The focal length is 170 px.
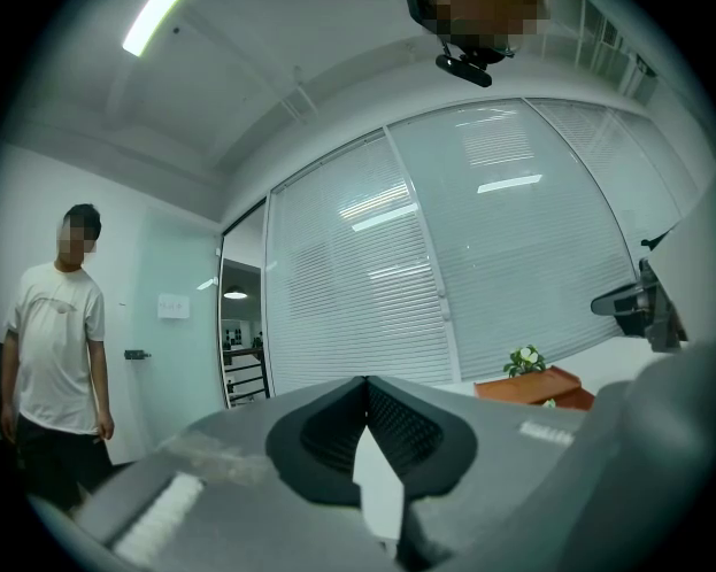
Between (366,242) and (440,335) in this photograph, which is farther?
(366,242)

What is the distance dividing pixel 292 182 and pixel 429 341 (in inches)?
58.10

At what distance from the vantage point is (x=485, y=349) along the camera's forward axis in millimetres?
576

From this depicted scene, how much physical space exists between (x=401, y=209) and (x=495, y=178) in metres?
0.49

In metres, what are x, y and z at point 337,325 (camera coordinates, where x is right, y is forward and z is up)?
(-0.107, 0.879, -0.206)

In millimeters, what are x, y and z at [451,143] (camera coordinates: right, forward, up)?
(511, 721, 785)

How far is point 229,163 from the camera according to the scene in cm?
167.4

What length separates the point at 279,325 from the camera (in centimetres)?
105.4

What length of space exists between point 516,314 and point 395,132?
120.1 centimetres

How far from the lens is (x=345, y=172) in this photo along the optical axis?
1015 mm

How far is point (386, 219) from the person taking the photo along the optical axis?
84.1 centimetres

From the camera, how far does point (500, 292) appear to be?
580mm

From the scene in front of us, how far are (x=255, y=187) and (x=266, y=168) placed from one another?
229mm

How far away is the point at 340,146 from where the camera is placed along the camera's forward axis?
3.361 ft

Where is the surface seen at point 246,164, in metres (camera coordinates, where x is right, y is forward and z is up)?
(-1.399, 1.689, 1.525)

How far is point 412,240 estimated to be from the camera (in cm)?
77.0

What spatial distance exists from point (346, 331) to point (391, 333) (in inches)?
9.00

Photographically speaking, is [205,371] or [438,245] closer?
[438,245]

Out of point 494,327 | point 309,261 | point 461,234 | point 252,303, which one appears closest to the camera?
point 494,327

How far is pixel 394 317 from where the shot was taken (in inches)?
29.85

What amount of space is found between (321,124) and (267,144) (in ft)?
2.81

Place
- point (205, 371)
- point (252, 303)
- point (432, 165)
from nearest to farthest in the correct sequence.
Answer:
point (432, 165)
point (205, 371)
point (252, 303)
